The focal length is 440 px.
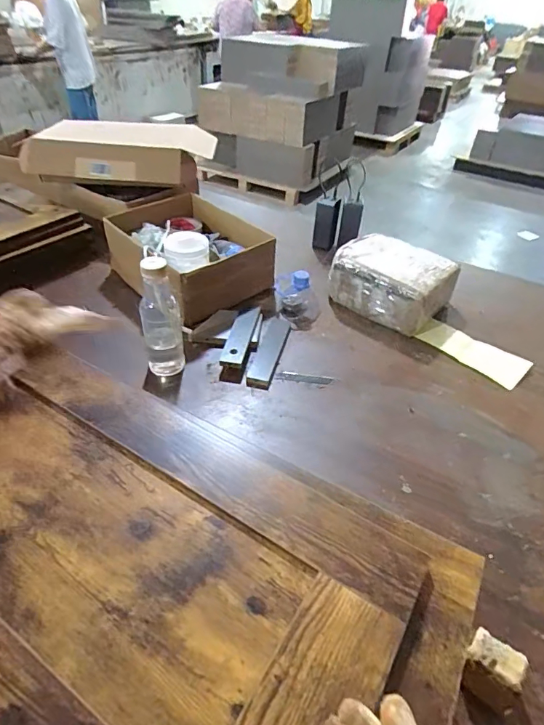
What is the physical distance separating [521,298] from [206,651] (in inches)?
38.56

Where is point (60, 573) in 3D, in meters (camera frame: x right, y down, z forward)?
(-0.162, 0.162, 0.338)

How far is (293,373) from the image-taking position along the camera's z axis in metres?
0.79

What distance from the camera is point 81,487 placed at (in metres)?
0.39

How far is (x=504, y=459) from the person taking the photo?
675 mm

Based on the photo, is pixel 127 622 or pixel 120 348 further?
pixel 120 348

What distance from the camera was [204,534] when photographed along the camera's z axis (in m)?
0.37

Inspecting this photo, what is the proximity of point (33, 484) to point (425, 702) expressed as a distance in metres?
0.35

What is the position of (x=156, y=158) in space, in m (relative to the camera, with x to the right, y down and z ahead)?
(-0.269, -0.476, 1.031)

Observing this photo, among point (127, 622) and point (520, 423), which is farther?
point (520, 423)

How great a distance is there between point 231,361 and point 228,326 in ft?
0.34

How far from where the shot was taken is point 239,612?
0.33 meters

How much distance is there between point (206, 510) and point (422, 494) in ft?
1.19

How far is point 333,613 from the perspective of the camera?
32.3 centimetres

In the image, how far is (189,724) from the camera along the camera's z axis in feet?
0.91

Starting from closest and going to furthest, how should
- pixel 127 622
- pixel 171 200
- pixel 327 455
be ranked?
pixel 127 622 → pixel 327 455 → pixel 171 200

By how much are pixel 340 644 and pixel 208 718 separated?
9.7 cm

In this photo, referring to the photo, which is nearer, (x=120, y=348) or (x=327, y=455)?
(x=327, y=455)

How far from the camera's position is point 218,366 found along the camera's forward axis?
0.78 meters

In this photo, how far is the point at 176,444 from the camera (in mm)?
431

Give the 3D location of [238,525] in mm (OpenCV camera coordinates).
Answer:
(-29, 139, 377)

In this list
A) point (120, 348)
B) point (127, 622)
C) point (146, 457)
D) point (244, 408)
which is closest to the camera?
point (127, 622)

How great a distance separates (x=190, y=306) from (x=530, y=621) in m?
0.71
